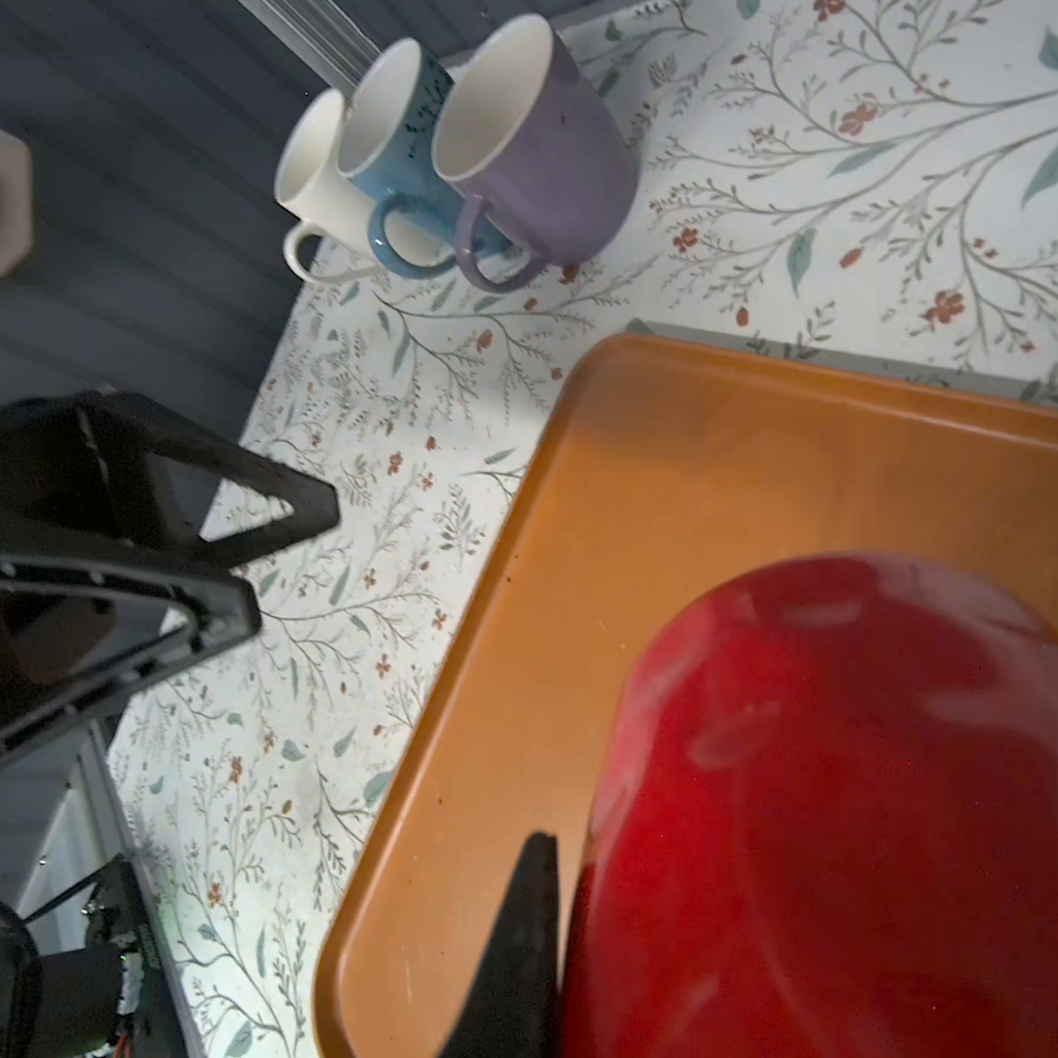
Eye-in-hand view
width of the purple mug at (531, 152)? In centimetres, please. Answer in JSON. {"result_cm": 8.9}
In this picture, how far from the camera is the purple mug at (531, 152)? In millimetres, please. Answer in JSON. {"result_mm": 297}
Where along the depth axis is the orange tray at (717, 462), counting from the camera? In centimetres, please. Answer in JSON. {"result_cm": 26.8}
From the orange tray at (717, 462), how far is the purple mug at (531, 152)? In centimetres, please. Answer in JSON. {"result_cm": 17.1}
